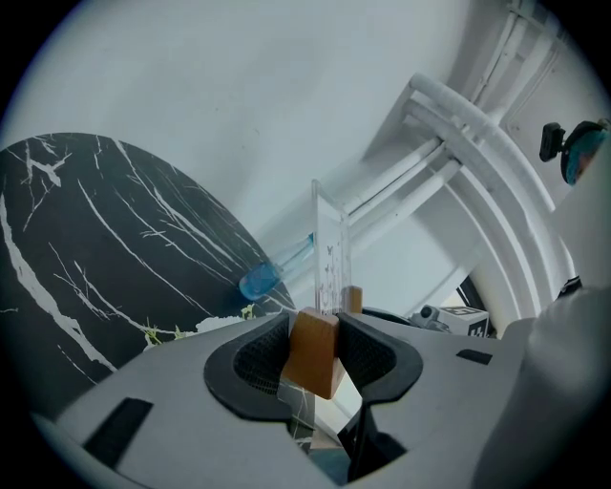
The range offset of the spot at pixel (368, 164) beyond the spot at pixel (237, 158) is 479 millimeters.
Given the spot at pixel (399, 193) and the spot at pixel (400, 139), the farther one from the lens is the spot at pixel (400, 139).
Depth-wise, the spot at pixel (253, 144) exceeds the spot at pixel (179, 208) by 175 millimeters.
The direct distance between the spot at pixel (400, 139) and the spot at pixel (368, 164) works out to 411 millimeters.
